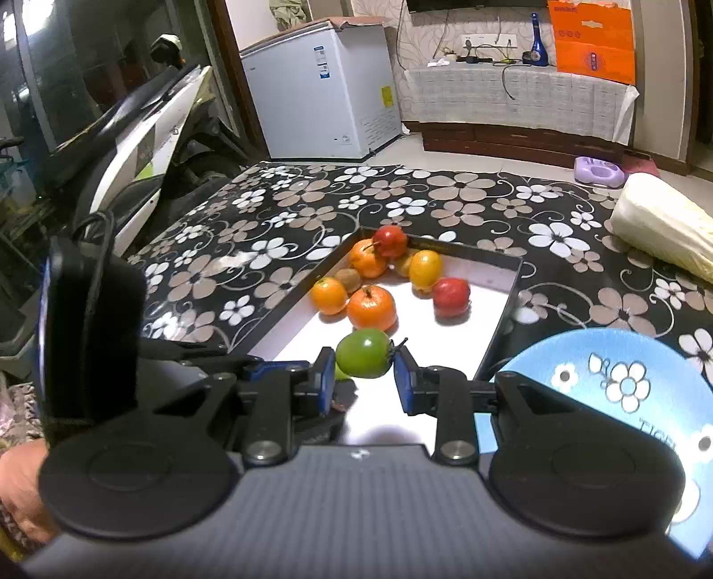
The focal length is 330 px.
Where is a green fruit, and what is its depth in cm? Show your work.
Position in the image: (365, 350)
Edges: (364, 328), (364, 377)
Size in pixels = 377 - 328 = 49 px
True size: about 2.2 cm
Depth = focal length * true size / size in pixels = 330 * 2.2 / 49 = 14.8 cm
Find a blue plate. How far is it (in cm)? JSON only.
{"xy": [629, 377], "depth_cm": 17.8}
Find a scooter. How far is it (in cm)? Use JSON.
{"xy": [157, 153], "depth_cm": 93.0}
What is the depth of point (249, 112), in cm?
202.9
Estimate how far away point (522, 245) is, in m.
0.34
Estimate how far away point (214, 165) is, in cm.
132.1
